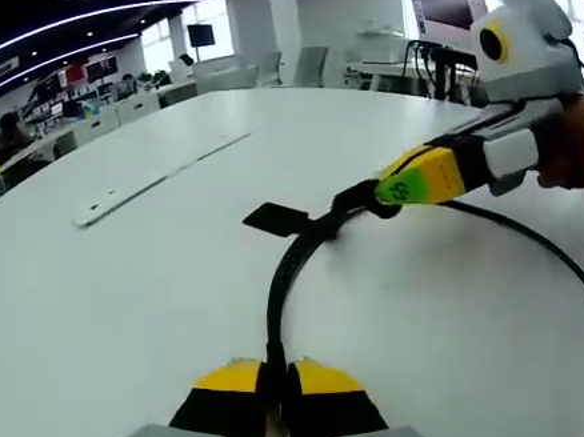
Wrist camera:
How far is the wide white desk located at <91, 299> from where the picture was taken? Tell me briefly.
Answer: Around 16.5 cm.
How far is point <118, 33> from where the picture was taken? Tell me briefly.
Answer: Around 462.0 cm.
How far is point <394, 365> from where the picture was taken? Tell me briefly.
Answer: Around 11.7 cm.
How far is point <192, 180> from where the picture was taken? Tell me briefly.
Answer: Around 31.3 cm.
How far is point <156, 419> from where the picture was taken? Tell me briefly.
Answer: Around 9.8 cm.
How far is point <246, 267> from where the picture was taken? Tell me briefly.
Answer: Around 18.6 cm.
